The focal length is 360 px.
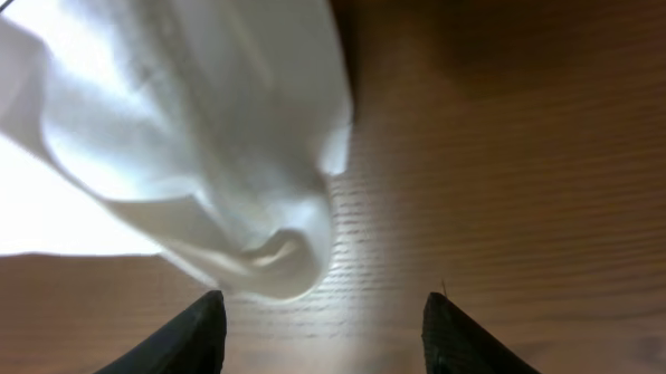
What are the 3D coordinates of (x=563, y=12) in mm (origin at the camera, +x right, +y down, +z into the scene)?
(88, -66, 139)

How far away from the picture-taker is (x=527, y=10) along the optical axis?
0.139 m

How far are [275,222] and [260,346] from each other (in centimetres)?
8.6

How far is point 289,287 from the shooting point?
19.5cm

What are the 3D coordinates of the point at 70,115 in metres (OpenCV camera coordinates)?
(-0.118, -0.032, 0.159)

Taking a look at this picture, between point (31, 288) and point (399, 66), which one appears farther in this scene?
point (31, 288)

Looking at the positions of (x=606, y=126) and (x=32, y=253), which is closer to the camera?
(x=606, y=126)

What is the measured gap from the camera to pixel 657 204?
170 millimetres

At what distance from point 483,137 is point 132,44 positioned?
0.503ft

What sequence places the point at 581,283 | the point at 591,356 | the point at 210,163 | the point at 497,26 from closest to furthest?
1. the point at 497,26
2. the point at 210,163
3. the point at 581,283
4. the point at 591,356

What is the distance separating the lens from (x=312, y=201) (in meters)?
0.174

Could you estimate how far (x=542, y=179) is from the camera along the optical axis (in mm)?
166

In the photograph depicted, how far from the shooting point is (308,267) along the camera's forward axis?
189mm

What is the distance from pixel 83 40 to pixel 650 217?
0.266m

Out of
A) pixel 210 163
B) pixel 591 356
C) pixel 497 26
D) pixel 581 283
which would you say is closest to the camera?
pixel 497 26

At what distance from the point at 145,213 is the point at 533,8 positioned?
0.193 m

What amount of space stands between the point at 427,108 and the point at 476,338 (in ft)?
0.349

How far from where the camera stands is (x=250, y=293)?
7.78 inches

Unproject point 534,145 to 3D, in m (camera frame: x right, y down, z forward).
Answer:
(0.088, -0.018, 0.160)

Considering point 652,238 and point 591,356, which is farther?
point 591,356

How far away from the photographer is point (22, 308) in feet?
0.678

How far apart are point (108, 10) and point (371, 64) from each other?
0.352ft

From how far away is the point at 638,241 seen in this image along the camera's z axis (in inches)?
7.03
